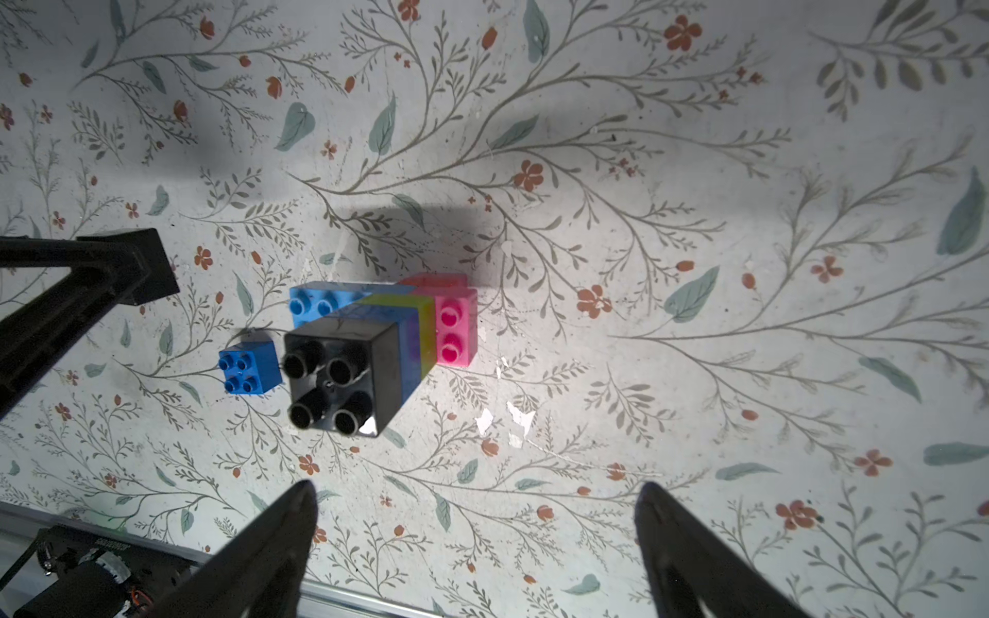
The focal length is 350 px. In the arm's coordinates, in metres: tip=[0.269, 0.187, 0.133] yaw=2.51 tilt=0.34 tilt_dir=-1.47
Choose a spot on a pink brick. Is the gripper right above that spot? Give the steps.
Pink brick: at (455, 299)
Going straight down, the gripper lands at: (529, 346)
Gap right in the picture ≈ -0.029 m
Gap up in the picture ≈ 0.037 m
Picture right, in the arm's axes = (cos(yaw), sin(yaw)) = (cos(2.51), sin(2.51)) = (-0.807, 0.590)
Picture up, in the arm's axes = (-sin(yaw), cos(yaw)) = (-0.590, -0.807)
Move = gap right × picture right + gap up × picture up = -0.029 × (-0.807, 0.590) + 0.037 × (-0.590, -0.807) = (0.002, -0.047) m
New position = tip + move = (0.269, 0.187) + (0.002, -0.047) = (0.271, 0.140) m
Distance to move = √(0.002² + (-0.047)²) = 0.047 m
Lined up (within 0.02 m)? 0.047 ≥ 0.02, so no
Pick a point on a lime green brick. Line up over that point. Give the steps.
Lime green brick: at (420, 303)
Going straight down, the gripper lands at: (529, 346)
Gap right in the picture ≈ -0.040 m
Gap up in the picture ≈ 0.038 m
Picture right, in the arm's axes = (cos(yaw), sin(yaw)) = (cos(2.51), sin(2.51)) = (-0.807, 0.590)
Picture up, in the arm's axes = (-sin(yaw), cos(yaw)) = (-0.590, -0.807)
Move = gap right × picture right + gap up × picture up = -0.040 × (-0.807, 0.590) + 0.038 × (-0.590, -0.807) = (0.010, -0.054) m
New position = tip + move = (0.269, 0.187) + (0.010, -0.054) = (0.279, 0.133) m
Distance to move = √(0.010² + (-0.054)²) = 0.055 m
Lined up before the move (within 0.02 m)? 0.055 ≥ 0.02, so no
